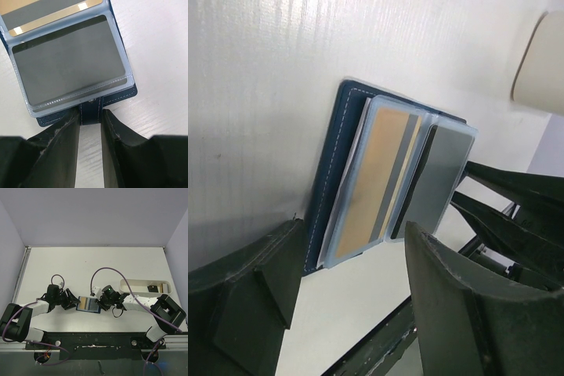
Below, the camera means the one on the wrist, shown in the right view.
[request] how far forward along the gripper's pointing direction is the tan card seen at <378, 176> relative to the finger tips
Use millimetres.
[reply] Along the tool axis, the tan card seen at <378, 176> sits beyond the tool tip by 36mm.
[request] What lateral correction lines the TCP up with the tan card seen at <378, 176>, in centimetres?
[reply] In the left-right direction, the tan card seen at <378, 176> is displaced from the claw by 1.4cm to the right.
